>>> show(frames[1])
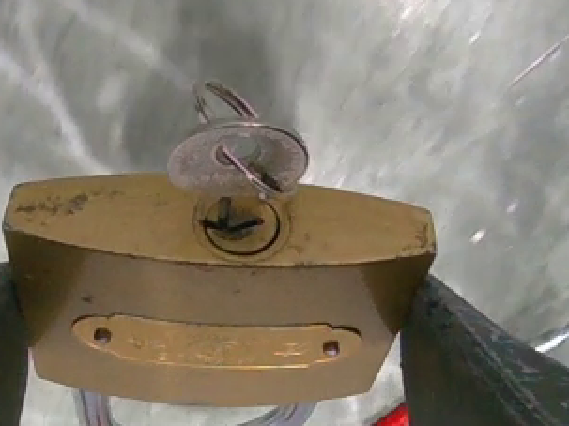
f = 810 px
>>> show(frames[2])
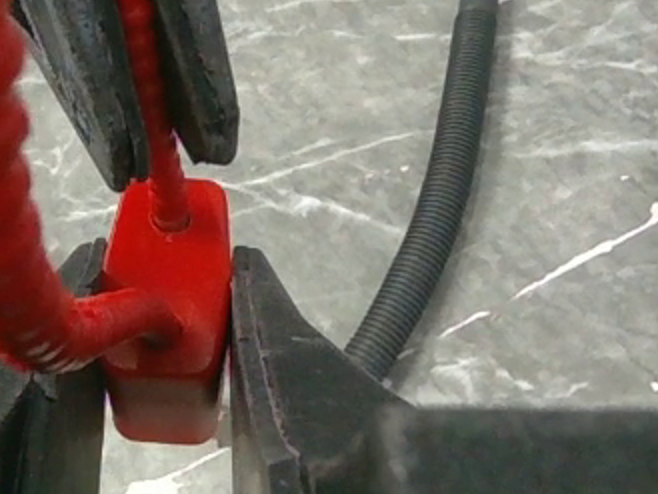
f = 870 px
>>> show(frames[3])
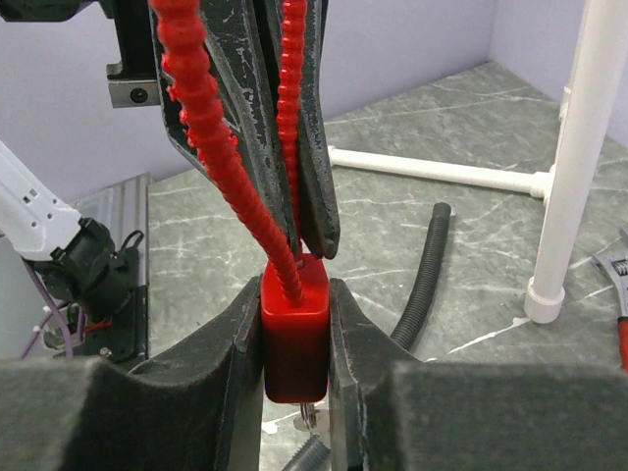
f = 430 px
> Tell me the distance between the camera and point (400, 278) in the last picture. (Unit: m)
The range from the camera to point (400, 278) in the last picture is 0.531m.
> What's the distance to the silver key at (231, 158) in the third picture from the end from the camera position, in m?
The camera sees the silver key at (231, 158) in the third picture from the end at a depth of 0.123m.
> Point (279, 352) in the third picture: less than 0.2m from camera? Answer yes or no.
Yes
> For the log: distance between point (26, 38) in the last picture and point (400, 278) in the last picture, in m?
From point (26, 38) in the last picture to point (400, 278) in the last picture it is 0.626m.
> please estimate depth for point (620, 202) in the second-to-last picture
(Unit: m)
The distance from the camera to point (620, 202) in the second-to-last picture comes out to 0.465m.
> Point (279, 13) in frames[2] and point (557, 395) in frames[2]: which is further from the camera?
In terms of distance to the camera, between point (279, 13) in frames[2] and point (557, 395) in frames[2] the larger belongs to point (279, 13) in frames[2].
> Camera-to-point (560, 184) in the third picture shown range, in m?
From where the picture was taken, point (560, 184) in the third picture shown is about 0.322m away.
